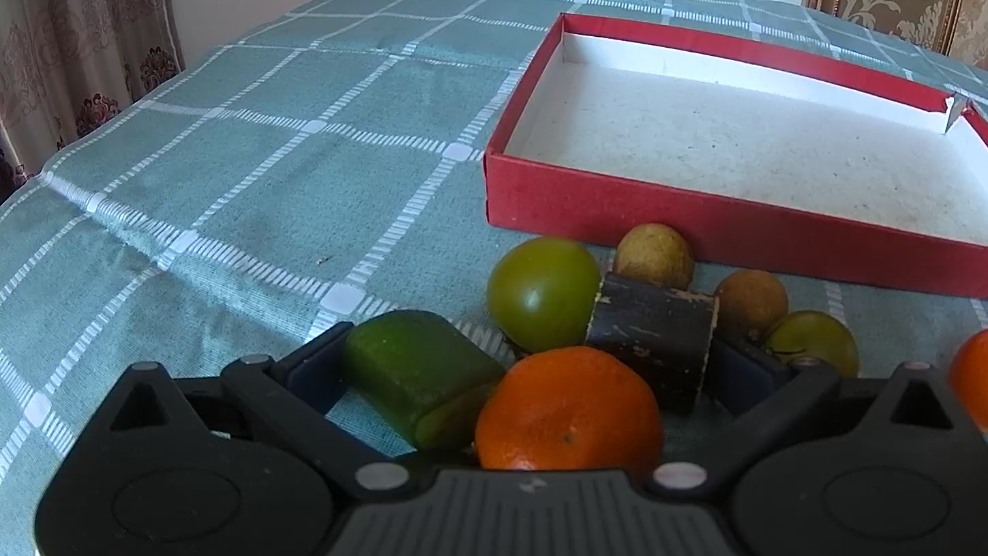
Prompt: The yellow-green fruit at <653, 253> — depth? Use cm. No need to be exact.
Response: ~16cm

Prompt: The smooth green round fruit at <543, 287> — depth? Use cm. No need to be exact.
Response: ~14cm

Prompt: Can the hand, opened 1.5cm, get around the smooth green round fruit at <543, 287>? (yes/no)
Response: no

